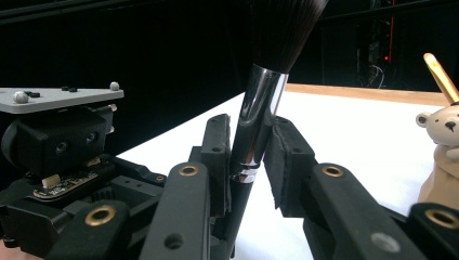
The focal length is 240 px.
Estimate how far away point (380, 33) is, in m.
1.633
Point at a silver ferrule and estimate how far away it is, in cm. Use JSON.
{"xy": [266, 80], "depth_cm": 7.8}
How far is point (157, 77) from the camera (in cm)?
113.1
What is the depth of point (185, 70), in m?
1.224
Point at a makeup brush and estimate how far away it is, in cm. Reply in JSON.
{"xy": [277, 55], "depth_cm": 7.9}
